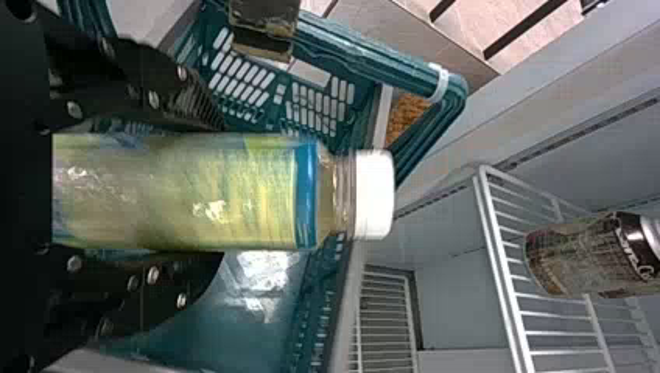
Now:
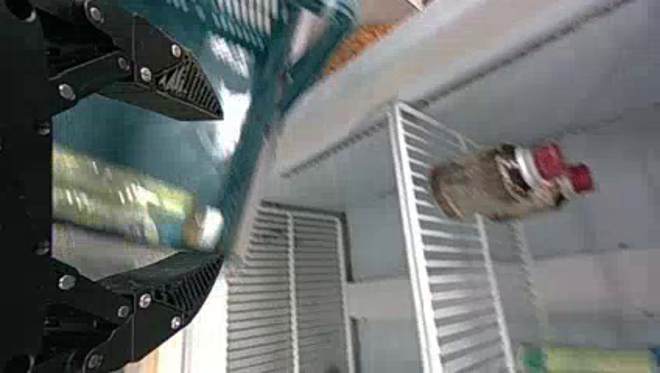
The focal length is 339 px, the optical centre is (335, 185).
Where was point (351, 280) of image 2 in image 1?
[420, 347]
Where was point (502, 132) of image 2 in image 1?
[602, 193]
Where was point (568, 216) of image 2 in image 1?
out of view
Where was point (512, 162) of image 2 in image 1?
[637, 235]
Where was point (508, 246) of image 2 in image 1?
[622, 325]
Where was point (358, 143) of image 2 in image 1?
[435, 205]
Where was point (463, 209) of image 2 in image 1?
[570, 286]
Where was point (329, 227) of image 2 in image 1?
[397, 287]
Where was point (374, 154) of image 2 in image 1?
[450, 215]
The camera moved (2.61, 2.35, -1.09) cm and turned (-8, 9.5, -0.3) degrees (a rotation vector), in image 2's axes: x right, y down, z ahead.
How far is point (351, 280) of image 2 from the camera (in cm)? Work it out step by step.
Same point in image 1: (420, 347)
Lens distortion: small
Without the rotation = (420, 347) rotated by (8, -9.5, 0.3) degrees = (359, 289)
Shift in y = 289 - 280 = 9 px, too small to triangulate
Estimated depth ≈ 89.6 cm
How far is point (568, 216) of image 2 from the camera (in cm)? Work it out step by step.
Same point in image 1: out of view, so can't triangulate
Estimated depth ≈ 54.9 cm
